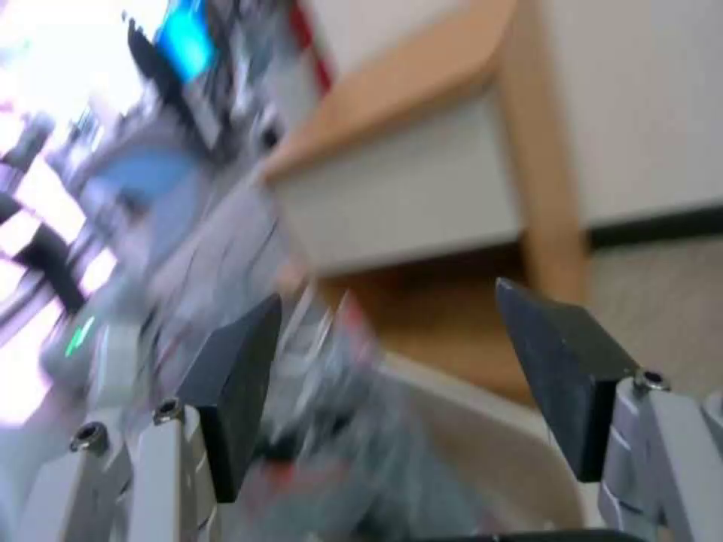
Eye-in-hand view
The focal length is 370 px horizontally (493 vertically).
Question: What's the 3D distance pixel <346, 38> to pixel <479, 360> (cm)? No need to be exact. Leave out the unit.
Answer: 55

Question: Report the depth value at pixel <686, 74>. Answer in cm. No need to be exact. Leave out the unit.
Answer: 58

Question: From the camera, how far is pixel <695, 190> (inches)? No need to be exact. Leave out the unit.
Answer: 26

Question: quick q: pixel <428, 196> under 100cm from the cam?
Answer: yes

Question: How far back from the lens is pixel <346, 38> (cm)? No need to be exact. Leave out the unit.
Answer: 76

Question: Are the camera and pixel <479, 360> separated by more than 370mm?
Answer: yes

